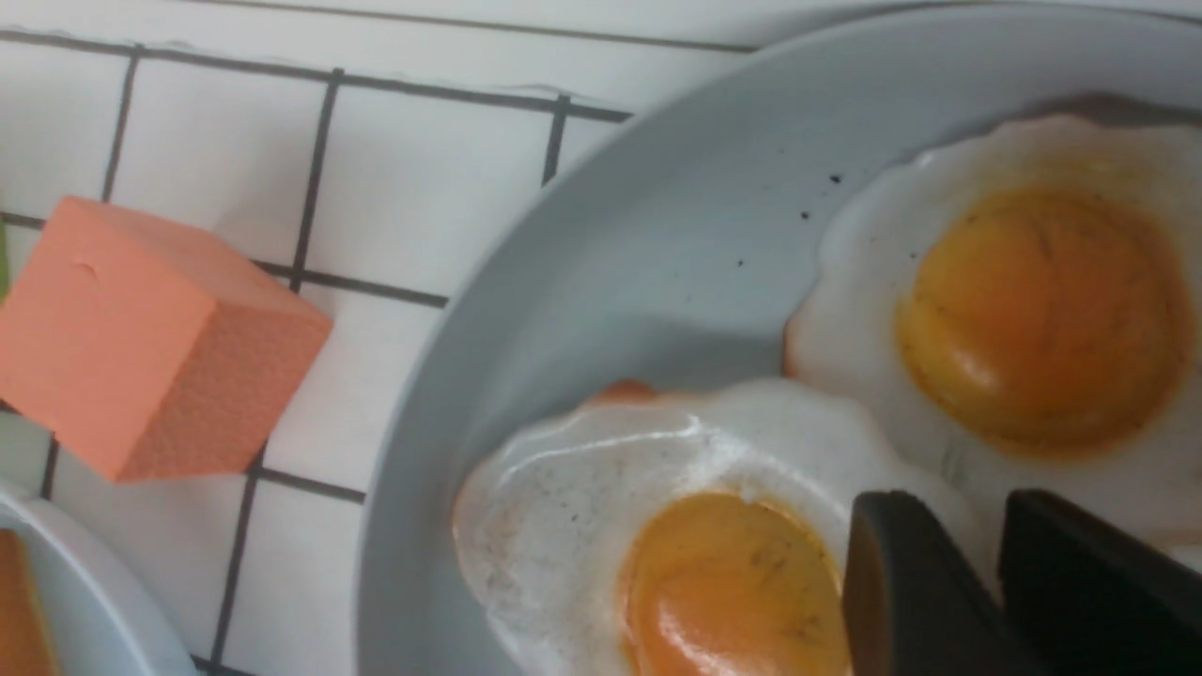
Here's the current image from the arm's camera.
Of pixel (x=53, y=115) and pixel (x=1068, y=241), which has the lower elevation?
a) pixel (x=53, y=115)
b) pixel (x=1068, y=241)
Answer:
a
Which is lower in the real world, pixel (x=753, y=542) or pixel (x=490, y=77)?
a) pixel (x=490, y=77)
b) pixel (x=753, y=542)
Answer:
a
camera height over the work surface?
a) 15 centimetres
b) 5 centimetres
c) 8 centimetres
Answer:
a
